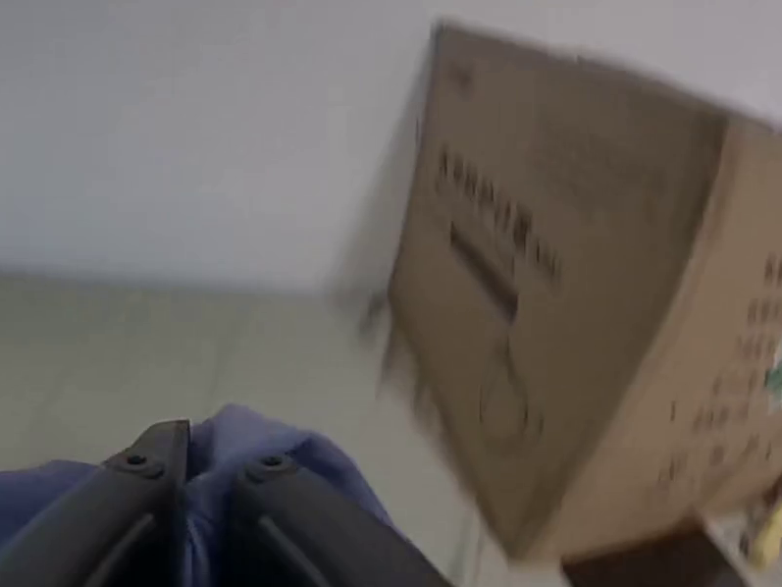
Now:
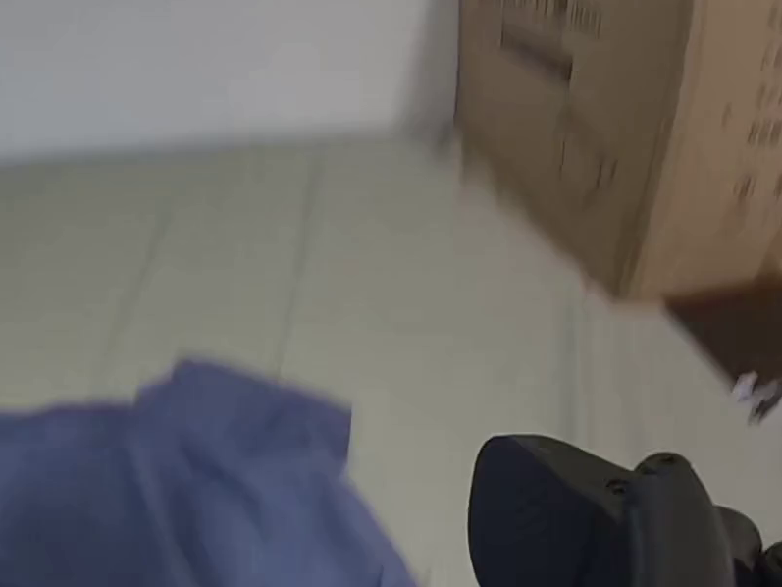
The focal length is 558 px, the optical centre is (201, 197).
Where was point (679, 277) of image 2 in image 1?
[584, 540]
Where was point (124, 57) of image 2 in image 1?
[46, 178]
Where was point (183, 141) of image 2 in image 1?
[98, 275]
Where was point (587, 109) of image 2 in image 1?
[524, 355]
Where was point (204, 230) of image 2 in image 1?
[92, 409]
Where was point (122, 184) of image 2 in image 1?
[21, 324]
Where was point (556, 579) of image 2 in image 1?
on the gripper
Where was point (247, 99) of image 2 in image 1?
[171, 242]
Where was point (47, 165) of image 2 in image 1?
out of view
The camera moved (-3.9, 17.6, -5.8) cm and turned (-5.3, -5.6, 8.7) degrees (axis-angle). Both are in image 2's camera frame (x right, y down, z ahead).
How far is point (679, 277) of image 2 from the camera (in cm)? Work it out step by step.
Match in image 1: (584, 540)
Lens distortion: too large to triangulate
Estimated depth ≈ 49.1 cm
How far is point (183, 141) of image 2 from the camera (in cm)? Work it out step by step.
Match in image 1: (98, 275)
Lens distortion: small
Corrected for the turn = (98, 275) rotated by (5.3, 5.6, -8.7) degrees = (163, 233)
Disparity in y = 233 - 141 = 92 px
Pixels from centre = 233 - 197 = 36 px
Depth = (focal length × move down - pixels from centre × move ahead) / disparity = (558 × 17.6 - 36 × (-5.8)) / 92 = (9820.8 - (-208.8)) / 92 = 10029.6 / 92 = 109.0 cm
